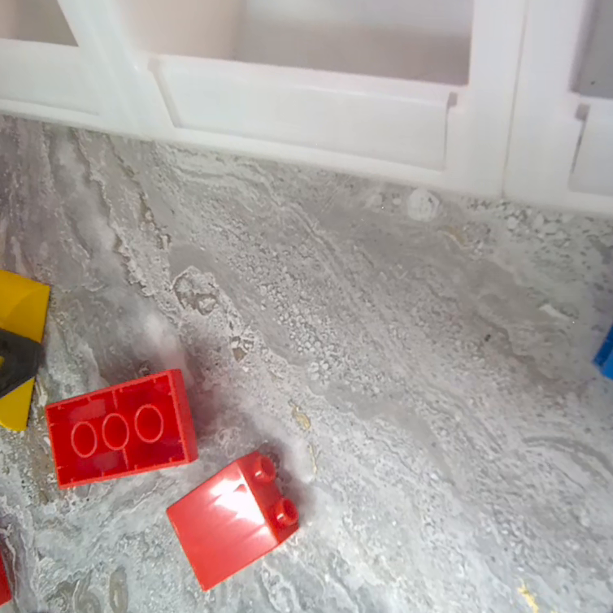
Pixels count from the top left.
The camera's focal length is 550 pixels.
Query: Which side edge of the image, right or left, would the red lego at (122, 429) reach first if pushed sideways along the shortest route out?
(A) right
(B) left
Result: B
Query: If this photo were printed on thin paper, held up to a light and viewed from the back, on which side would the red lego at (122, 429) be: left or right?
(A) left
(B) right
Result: B
